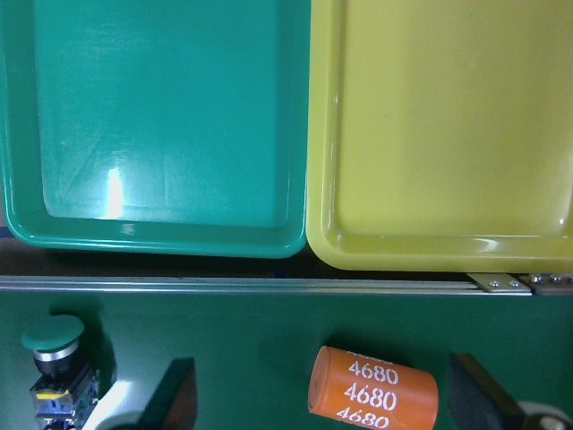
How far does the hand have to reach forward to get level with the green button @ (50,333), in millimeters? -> 127 mm
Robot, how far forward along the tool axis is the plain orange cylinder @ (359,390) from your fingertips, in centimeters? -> 11.6 cm
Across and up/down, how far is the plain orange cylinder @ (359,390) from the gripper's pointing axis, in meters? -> right: 0.036 m and down: 0.074 m
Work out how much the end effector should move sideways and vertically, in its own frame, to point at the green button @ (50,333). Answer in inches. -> left: 7.1 in and down: 1.6 in
